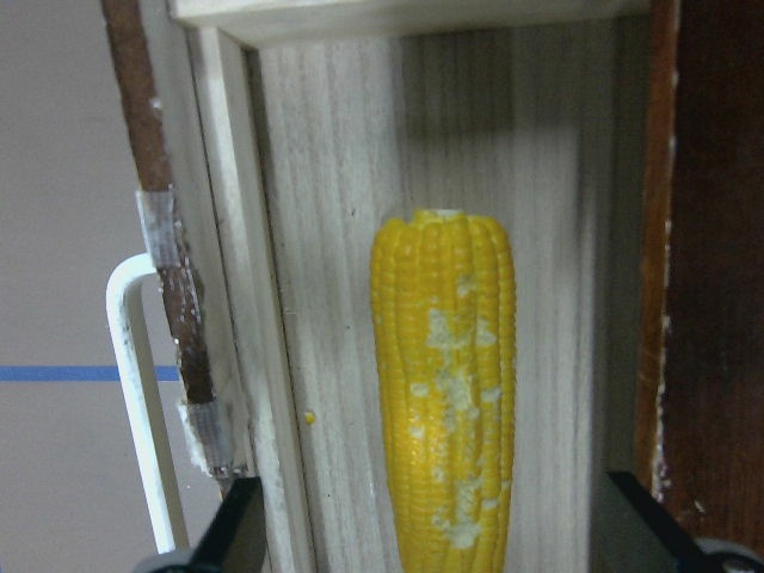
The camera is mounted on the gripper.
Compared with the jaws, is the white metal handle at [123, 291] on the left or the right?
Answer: Left.
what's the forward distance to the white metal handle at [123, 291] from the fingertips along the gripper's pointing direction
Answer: 3.4 centimetres.
